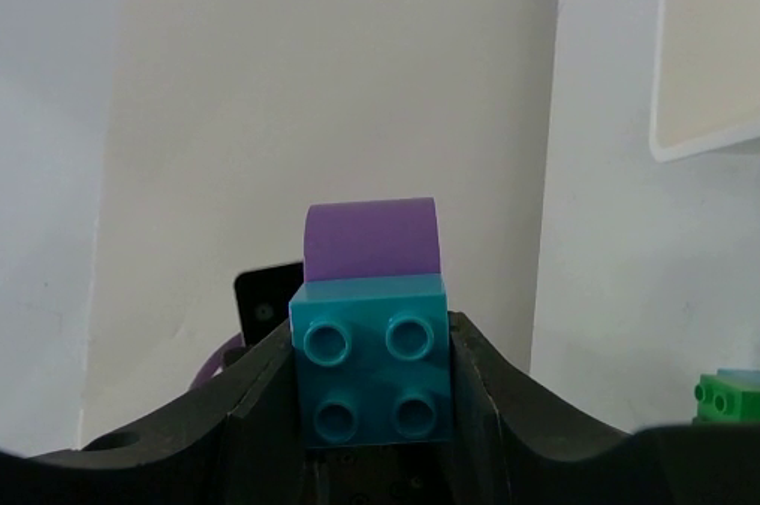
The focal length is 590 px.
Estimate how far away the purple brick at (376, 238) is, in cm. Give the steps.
Real span ≈ 3.2 cm
Edge pixels: (303, 243), (438, 235)
Apparent span = sqrt((438 - 303)^2 + (243 - 235)^2) = 135 px
Depth = focal length * real span / apparent span = 590 * 3.2 / 135 = 14.0 cm
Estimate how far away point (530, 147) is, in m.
0.783
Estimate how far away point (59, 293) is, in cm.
74.5
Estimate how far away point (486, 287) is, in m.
0.784
